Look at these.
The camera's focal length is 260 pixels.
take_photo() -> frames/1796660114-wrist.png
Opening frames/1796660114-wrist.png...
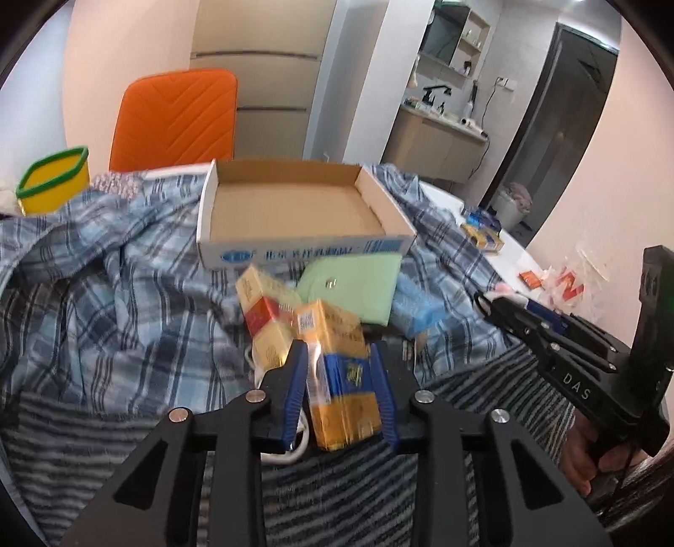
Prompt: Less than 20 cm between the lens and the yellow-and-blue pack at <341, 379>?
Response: yes

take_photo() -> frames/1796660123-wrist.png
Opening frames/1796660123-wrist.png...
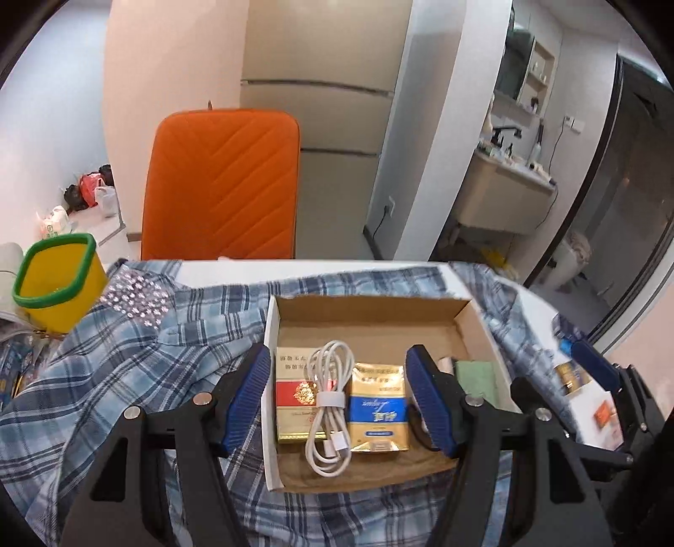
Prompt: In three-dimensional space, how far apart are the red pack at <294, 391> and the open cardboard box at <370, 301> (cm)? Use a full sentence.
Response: A straight line from the red pack at <294, 391> to the open cardboard box at <370, 301> would be 12.5 cm long.

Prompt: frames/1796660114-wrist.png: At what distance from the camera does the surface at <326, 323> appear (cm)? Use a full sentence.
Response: Looking through the camera, the surface at <326, 323> is about 14.4 cm away.

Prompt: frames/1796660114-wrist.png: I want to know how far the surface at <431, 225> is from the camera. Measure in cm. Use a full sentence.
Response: Looking through the camera, the surface at <431, 225> is about 35.0 cm away.

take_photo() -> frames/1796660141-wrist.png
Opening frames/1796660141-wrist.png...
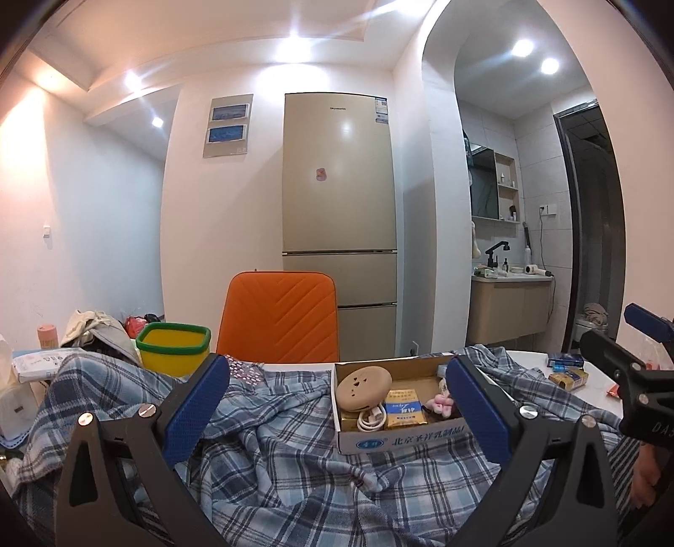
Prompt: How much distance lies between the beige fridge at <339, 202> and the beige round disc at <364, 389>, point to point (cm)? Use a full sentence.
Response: Taking depth into account, the beige fridge at <339, 202> and the beige round disc at <364, 389> are 92.4 cm apart.

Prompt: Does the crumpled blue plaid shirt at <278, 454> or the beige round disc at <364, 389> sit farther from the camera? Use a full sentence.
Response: When the crumpled blue plaid shirt at <278, 454> and the beige round disc at <364, 389> are compared by camera distance, the farther is the beige round disc.

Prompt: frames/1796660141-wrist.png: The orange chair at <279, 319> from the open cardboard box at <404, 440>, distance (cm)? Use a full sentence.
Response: The segment joining the orange chair at <279, 319> and the open cardboard box at <404, 440> has a length of 53.0 cm.

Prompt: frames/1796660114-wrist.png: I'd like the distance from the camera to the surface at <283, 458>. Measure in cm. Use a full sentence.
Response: The estimated depth of the surface at <283, 458> from the camera is 10.8 cm.

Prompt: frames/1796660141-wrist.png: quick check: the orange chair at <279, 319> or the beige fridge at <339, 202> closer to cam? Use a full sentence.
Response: Of the orange chair at <279, 319> and the beige fridge at <339, 202>, the shallower in depth is the orange chair.

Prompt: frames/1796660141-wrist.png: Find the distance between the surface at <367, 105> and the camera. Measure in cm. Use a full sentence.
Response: The distance between the lens and the surface at <367, 105> is 106.2 cm.

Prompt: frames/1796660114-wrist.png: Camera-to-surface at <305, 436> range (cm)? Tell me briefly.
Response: The surface at <305, 436> sits 12.3 cm from the camera.

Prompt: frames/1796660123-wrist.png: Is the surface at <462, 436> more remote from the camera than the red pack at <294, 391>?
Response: no

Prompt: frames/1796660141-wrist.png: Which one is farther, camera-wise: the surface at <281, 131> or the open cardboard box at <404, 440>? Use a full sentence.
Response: For the surface at <281, 131> versus the open cardboard box at <404, 440>, the deeper object is the surface at <281, 131>.

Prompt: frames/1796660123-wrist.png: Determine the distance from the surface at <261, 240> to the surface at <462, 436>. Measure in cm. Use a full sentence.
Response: The real-world distance between the surface at <261, 240> and the surface at <462, 436> is approximately 48.4 cm.

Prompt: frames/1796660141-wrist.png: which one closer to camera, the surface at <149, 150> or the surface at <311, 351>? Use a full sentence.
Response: Of the surface at <149, 150> and the surface at <311, 351>, nearest the camera position is the surface at <311, 351>.

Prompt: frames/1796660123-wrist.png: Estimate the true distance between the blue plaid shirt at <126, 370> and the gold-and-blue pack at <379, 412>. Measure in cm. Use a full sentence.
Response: In the real scene, the blue plaid shirt at <126, 370> and the gold-and-blue pack at <379, 412> are separated by 23.6 cm, point to point.

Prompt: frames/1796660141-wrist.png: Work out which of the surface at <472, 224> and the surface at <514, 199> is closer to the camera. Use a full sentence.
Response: Between the surface at <514, 199> and the surface at <472, 224>, the nearer to the camera turns out to be the surface at <472, 224>.

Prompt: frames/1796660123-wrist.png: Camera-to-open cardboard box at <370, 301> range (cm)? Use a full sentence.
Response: The depth of the open cardboard box at <370, 301> is 27.4 cm.

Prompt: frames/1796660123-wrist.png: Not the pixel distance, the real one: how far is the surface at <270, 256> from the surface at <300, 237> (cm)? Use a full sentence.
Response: Taking depth into account, the surface at <270, 256> and the surface at <300, 237> are 58.4 cm apart.

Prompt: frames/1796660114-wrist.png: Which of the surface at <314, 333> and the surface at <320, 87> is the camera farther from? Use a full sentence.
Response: Comparing the surface at <314, 333> with the surface at <320, 87>, the object at greater depth is the surface at <320, 87>.

